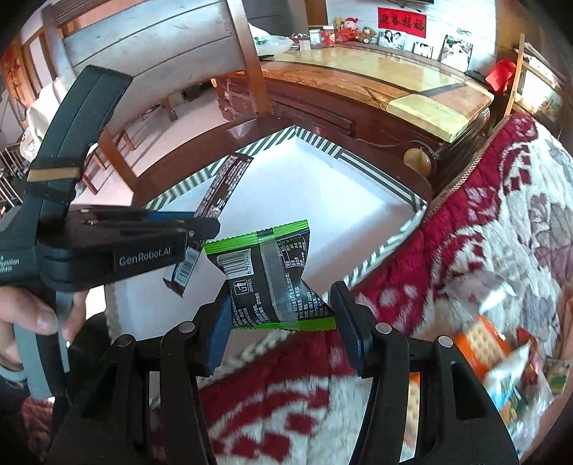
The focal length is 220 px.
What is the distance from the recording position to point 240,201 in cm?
26.9

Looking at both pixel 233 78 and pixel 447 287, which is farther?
pixel 233 78

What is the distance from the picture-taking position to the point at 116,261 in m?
0.074

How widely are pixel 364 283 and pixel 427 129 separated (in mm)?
367

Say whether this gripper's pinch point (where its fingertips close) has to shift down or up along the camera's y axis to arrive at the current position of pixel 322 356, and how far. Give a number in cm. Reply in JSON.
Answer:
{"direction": "down", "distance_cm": 7.1}

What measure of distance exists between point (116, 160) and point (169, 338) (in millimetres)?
387

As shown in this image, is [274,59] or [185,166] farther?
[274,59]

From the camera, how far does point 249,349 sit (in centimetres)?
13.4

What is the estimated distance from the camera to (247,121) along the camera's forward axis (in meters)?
0.425

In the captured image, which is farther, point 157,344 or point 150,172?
point 150,172

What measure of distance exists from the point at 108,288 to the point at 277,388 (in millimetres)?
207

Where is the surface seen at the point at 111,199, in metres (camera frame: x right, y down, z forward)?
(-1.117, -0.228, 1.105)

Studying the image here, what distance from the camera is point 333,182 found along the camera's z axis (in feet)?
0.868

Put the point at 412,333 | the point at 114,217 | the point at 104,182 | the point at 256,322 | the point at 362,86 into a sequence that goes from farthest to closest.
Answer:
the point at 104,182
the point at 362,86
the point at 412,333
the point at 114,217
the point at 256,322

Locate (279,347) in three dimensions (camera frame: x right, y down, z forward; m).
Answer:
(-0.004, 0.103, 0.180)

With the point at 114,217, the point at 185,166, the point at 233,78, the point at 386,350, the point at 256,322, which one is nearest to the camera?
the point at 386,350

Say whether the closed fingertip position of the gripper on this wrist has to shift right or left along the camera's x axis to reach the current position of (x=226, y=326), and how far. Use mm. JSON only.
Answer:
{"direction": "left", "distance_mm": 26}

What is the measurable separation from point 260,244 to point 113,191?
158.6 centimetres

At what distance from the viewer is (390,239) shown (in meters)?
0.167

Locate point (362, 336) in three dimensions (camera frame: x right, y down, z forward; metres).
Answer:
(0.028, 0.037, 0.070)

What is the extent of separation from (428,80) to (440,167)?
43.3cm

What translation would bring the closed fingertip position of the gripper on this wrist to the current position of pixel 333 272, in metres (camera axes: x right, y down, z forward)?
(0.045, -0.002, 0.068)

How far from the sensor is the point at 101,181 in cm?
129.5

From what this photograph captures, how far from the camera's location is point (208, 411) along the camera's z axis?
0.145 meters

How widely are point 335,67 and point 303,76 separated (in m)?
0.170

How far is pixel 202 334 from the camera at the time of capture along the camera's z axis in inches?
2.85

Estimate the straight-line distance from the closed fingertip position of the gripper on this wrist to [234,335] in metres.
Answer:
0.083
